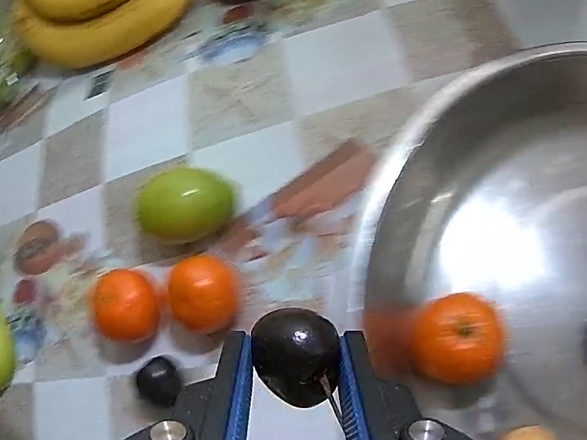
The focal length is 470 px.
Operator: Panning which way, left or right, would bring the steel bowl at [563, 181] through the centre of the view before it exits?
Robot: Right
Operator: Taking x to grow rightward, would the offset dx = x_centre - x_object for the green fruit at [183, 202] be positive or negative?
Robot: Positive
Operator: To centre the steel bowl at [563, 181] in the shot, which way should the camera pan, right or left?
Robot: Right
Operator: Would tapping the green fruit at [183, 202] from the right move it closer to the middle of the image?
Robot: No
